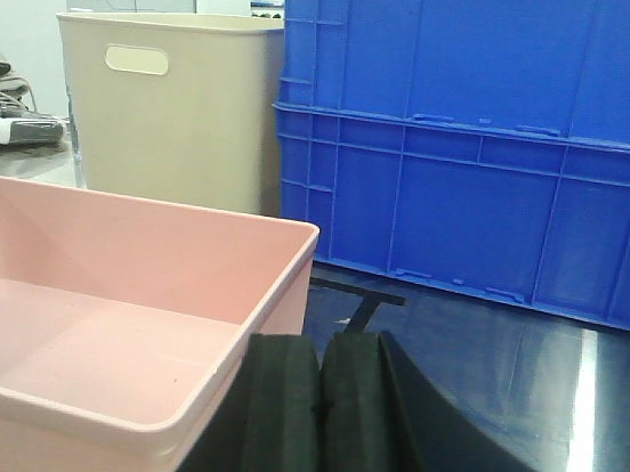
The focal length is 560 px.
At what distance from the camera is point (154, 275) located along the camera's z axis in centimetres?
48.9

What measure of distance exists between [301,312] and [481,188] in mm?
206

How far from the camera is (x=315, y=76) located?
541 millimetres

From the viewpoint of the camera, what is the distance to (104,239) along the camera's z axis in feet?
1.620

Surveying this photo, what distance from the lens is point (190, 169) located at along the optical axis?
1.994ft

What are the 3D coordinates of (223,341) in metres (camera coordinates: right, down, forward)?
(-0.074, 0.085, 0.459)

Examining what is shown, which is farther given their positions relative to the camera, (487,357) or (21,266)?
(21,266)

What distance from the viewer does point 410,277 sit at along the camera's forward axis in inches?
22.52

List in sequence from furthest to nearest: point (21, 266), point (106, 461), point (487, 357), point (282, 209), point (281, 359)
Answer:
point (282, 209) → point (21, 266) → point (487, 357) → point (106, 461) → point (281, 359)

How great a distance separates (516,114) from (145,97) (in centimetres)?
36.5

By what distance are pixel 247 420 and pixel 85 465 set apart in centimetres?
20.4

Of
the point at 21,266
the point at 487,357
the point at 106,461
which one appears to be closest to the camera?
the point at 106,461

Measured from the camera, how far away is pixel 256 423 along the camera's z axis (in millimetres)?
84

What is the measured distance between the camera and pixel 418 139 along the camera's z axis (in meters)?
0.520

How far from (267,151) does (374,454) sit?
55.5 cm

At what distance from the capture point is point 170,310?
0.495 metres

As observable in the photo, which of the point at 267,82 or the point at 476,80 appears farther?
the point at 267,82

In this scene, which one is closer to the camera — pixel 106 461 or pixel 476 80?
pixel 106 461

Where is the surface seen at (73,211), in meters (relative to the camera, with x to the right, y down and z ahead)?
(-0.209, -0.021, 0.494)

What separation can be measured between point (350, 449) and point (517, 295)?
48.9cm

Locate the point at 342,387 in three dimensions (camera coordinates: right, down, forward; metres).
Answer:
(0.005, 0.025, 0.094)

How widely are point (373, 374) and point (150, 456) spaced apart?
178 mm

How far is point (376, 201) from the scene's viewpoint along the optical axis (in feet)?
1.833
